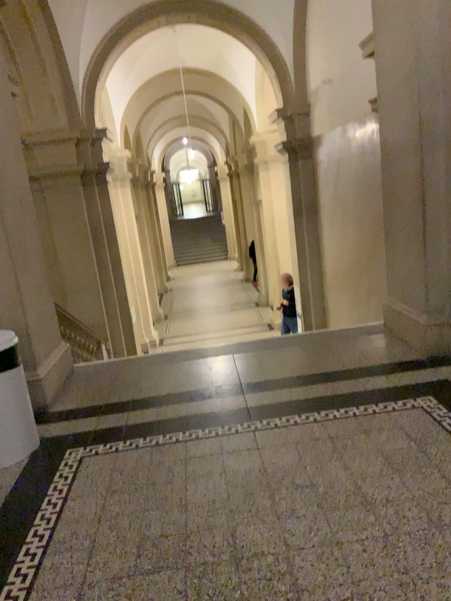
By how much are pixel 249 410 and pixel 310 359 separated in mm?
966

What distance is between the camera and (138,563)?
197cm

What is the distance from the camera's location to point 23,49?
4.28 m

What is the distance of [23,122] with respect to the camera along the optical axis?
4.17m

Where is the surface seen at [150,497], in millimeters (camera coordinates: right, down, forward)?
(-352, 968, 2369)

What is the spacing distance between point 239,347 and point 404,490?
7.25 ft

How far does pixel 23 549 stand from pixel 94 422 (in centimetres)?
117

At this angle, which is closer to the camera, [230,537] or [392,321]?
[230,537]

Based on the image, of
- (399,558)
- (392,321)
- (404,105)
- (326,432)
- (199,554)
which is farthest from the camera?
(392,321)

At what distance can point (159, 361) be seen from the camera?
13.8 ft

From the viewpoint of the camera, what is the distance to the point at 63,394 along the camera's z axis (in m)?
3.76

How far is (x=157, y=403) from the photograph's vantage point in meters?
3.44

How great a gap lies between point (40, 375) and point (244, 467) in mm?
1894

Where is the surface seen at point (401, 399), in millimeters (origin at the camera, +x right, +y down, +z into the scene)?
(1092, 648, 3076)

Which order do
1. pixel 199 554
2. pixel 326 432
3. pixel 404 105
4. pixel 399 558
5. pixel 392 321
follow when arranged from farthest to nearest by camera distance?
pixel 392 321 > pixel 404 105 > pixel 326 432 > pixel 199 554 > pixel 399 558

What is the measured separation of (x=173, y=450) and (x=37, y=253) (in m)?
1.88

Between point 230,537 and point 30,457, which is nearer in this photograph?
point 230,537

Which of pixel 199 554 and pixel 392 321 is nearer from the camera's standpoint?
pixel 199 554

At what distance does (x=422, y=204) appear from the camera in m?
3.59

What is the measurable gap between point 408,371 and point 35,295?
8.88 feet

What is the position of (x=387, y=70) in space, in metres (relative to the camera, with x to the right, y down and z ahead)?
(1.23, -1.69, 3.76)

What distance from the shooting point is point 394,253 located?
3.92 meters

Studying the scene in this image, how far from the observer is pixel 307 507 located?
217cm
